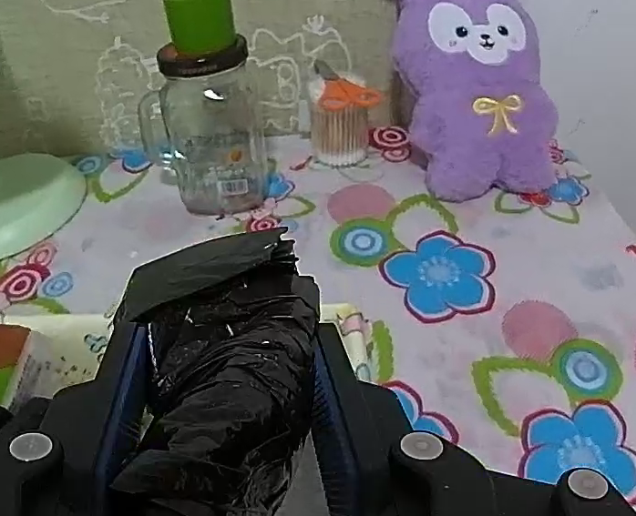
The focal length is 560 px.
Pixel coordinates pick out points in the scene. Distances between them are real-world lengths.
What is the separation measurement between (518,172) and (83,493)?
447 millimetres

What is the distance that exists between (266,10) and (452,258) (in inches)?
11.62

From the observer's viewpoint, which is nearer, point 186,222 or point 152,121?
point 186,222

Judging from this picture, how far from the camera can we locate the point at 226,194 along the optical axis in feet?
1.499

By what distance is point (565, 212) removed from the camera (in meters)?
0.447

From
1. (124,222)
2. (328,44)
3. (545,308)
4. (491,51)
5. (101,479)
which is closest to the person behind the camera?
(101,479)

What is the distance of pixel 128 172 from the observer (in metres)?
0.542

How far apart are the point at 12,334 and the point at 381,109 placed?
50.0cm

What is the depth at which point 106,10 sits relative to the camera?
19.10 inches

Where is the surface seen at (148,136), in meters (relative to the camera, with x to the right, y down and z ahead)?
(-0.179, -0.129, 0.566)

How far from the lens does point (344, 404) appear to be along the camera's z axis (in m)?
0.094

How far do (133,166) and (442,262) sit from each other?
32.8 cm

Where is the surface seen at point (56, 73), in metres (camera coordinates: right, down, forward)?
(-0.271, -0.193, 0.520)

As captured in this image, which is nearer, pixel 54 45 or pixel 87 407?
pixel 87 407

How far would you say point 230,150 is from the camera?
43.2 cm

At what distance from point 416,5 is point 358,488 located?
46.1 centimetres

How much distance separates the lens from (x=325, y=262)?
417mm

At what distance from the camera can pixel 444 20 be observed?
0.444 m

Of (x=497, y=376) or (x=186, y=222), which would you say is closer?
(x=497, y=376)

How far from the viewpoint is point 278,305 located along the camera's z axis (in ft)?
0.381

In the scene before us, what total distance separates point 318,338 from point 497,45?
405 millimetres

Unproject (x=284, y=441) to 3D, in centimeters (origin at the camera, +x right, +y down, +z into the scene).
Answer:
(-0.5, 3.4, 10.0)

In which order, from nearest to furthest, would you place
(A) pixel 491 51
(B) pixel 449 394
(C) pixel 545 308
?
(B) pixel 449 394 → (C) pixel 545 308 → (A) pixel 491 51
